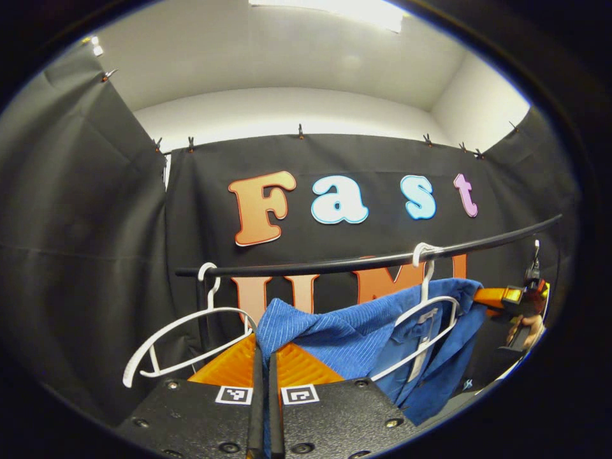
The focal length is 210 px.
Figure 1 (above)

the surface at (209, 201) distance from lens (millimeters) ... 729
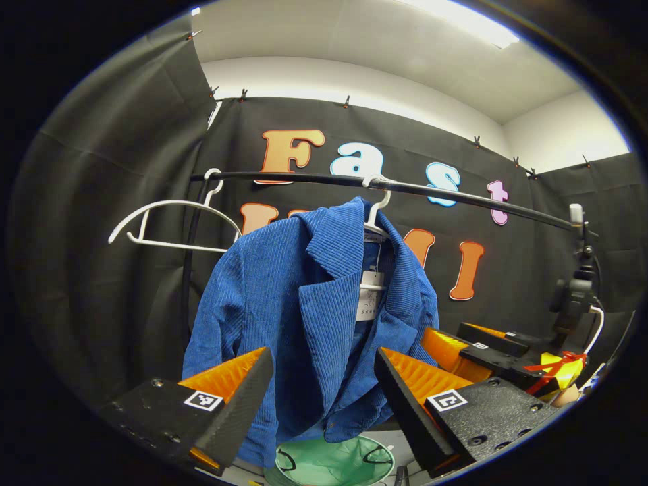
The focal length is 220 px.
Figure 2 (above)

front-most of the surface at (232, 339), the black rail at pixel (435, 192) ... surface at (232, 339)
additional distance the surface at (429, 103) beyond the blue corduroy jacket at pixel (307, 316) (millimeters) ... 806
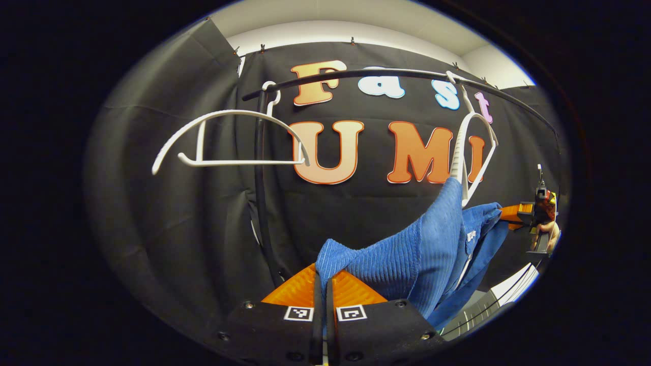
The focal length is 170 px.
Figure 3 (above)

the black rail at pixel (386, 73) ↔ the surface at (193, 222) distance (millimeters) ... 683
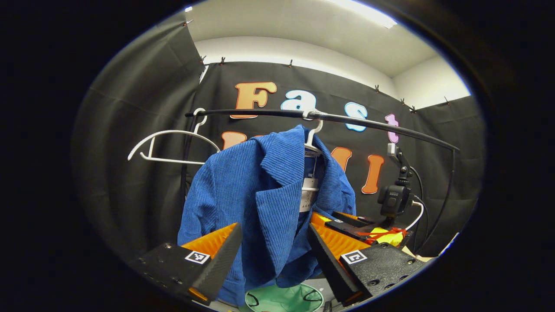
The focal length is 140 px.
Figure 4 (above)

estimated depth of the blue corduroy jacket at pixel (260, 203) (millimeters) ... 169
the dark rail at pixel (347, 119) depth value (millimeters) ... 252
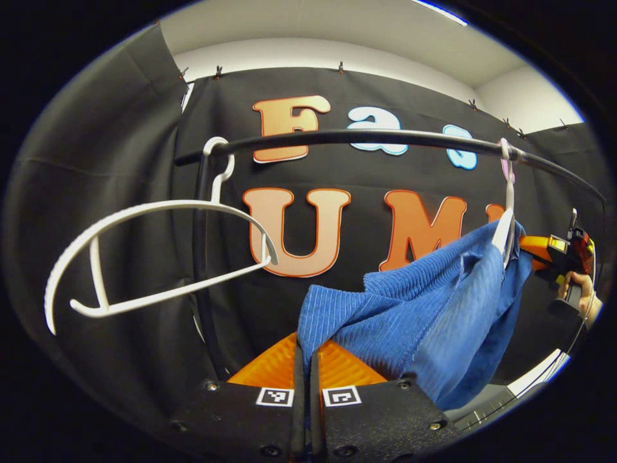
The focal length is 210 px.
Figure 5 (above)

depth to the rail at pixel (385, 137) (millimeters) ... 156
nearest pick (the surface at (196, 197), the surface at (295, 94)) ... surface at (196, 197)
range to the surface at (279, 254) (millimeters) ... 622
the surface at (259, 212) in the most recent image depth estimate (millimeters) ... 601
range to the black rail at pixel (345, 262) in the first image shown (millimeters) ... 256
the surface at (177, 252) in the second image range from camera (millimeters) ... 721
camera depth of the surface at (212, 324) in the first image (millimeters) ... 648
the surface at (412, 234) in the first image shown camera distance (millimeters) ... 737
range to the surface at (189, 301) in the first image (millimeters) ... 625
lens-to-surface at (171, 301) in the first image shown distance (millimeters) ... 574
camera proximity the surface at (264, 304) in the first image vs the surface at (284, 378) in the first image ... surface at (284, 378) in the first image
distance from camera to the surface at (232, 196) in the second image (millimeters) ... 789
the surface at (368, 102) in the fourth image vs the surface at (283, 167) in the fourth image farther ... surface at (368, 102) in the fourth image
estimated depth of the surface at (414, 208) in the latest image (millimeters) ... 595
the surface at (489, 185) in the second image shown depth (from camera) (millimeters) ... 780
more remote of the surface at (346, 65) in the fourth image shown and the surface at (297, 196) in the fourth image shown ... surface at (346, 65) in the fourth image shown
